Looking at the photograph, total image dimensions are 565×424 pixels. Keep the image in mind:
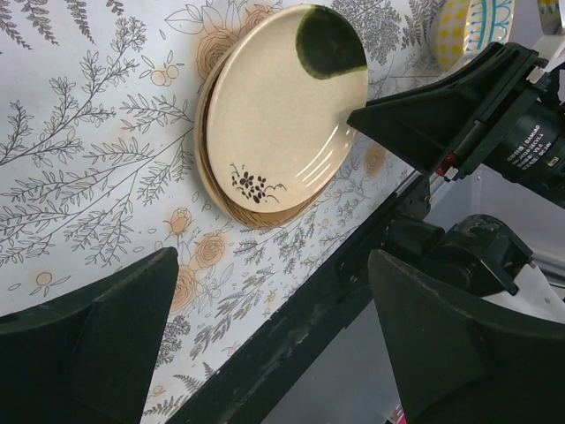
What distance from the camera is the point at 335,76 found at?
0.885 feet

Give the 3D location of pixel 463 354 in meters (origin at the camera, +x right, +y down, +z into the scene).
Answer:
(0.041, 0.030, 0.075)

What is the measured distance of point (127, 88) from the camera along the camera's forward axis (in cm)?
20.6

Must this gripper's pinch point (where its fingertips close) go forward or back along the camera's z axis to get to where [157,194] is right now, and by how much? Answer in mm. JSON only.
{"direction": "forward", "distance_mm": 88}

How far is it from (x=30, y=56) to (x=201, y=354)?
0.251 metres

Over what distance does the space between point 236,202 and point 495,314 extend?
0.638ft

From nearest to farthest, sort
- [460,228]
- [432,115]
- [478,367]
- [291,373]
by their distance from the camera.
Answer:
1. [478,367]
2. [432,115]
3. [460,228]
4. [291,373]

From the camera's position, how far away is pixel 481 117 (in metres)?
0.239

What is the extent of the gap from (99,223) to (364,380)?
0.502m

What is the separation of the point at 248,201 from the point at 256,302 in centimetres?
11.6

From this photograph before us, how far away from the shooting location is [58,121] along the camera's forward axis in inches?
7.39

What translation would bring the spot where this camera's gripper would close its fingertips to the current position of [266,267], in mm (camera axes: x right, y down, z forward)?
(-8, 31, 180)

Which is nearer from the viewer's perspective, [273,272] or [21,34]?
[21,34]

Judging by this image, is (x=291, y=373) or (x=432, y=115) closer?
(x=432, y=115)

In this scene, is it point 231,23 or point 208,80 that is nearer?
point 208,80

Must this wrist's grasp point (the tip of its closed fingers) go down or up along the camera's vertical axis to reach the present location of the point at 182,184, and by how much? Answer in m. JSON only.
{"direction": "up", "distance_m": 0.040}

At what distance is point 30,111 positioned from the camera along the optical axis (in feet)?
0.585

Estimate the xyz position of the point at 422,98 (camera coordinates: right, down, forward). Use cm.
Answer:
(11.0, -8.7, 25.8)

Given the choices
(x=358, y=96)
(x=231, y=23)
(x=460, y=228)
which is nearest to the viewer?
(x=231, y=23)

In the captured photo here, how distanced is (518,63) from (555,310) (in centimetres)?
25.1

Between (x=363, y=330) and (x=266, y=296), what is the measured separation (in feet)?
0.758

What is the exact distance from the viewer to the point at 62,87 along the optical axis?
18.4cm

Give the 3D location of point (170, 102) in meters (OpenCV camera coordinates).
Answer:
(-0.068, -0.073, 0.225)

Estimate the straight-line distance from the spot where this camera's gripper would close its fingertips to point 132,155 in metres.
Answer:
0.126

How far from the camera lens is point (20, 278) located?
7.78 inches

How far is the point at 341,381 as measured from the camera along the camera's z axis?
0.507 m

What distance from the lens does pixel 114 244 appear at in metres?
0.228
